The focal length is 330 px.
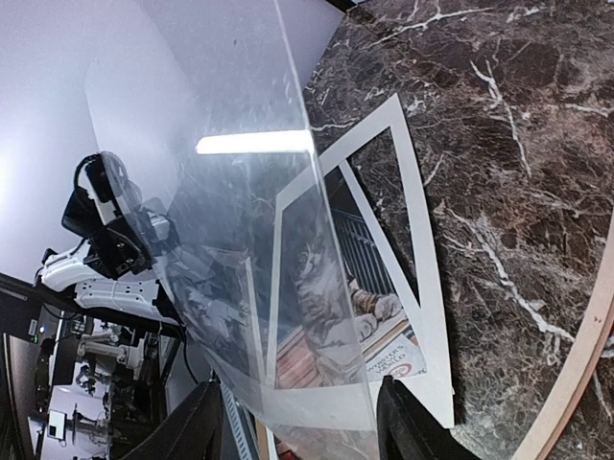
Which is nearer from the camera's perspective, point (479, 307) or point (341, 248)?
point (479, 307)

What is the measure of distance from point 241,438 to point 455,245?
45.0 centimetres

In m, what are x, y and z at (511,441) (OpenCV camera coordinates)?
(0.154, 0.152, 0.169)

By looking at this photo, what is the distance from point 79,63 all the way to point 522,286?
841mm

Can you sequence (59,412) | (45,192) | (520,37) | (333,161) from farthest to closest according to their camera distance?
(59,412), (45,192), (333,161), (520,37)

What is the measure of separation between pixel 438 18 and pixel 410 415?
49.3cm

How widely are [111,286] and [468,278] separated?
0.640m

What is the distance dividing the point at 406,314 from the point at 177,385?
2.623 feet

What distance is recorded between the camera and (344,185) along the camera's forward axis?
448 mm

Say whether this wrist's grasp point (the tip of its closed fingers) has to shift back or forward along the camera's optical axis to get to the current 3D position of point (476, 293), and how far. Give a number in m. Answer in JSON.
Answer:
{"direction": "forward", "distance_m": 0.148}

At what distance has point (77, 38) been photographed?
0.521m

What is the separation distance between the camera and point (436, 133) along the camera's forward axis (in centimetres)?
33.2

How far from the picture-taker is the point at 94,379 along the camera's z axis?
2.579m

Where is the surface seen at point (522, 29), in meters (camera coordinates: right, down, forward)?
(0.240, -0.216, 0.249)

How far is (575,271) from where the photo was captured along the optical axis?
0.174 metres

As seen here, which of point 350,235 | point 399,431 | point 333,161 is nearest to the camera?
point 399,431

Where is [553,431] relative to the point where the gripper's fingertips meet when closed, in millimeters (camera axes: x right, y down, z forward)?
(161, 75, 43)

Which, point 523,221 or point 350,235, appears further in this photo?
point 350,235

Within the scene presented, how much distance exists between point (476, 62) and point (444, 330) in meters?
0.289

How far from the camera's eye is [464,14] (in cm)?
32.8

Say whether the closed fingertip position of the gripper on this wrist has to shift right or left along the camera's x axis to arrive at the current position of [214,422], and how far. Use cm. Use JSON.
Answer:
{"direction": "left", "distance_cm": 2.7}

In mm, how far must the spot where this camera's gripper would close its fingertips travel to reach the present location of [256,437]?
433

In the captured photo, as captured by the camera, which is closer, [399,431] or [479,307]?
[399,431]

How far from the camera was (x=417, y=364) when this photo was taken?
0.861 ft

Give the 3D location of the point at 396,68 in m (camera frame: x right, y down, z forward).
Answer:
(0.144, -0.238, 0.428)

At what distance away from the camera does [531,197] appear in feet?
0.722

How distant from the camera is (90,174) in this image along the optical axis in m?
0.312
